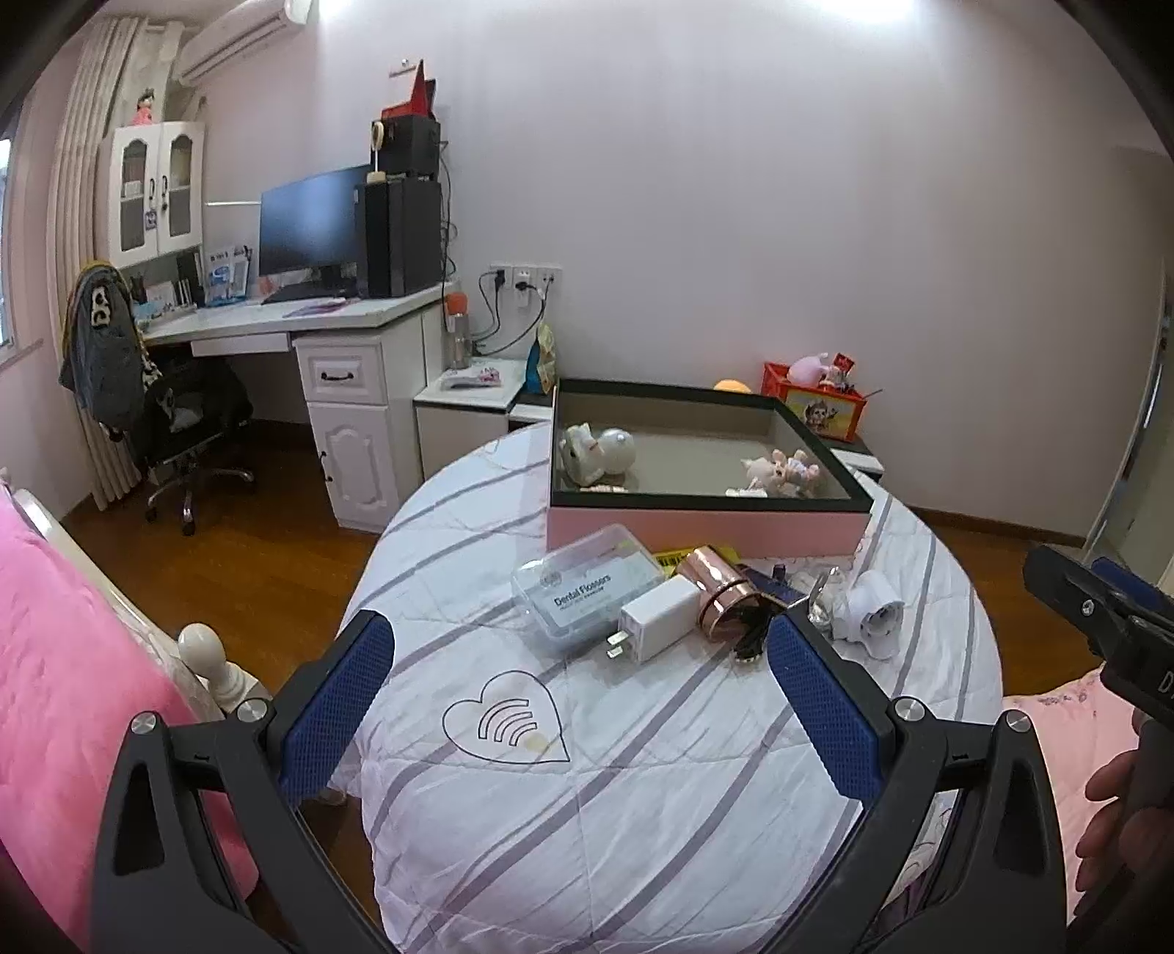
Input: How far is the white plug adapter @ (873,616) from me, looking through this camera, in centimeters?
Output: 26.5 centimeters
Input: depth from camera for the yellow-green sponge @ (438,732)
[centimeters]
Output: no yellow-green sponge visible
Input: How far from the camera would you say the rose-gold cylinder is, in centimeters?
Output: 27.5 centimeters
Input: From the camera, how far is the monitor, in centimeters?
Output: 120.8 centimeters
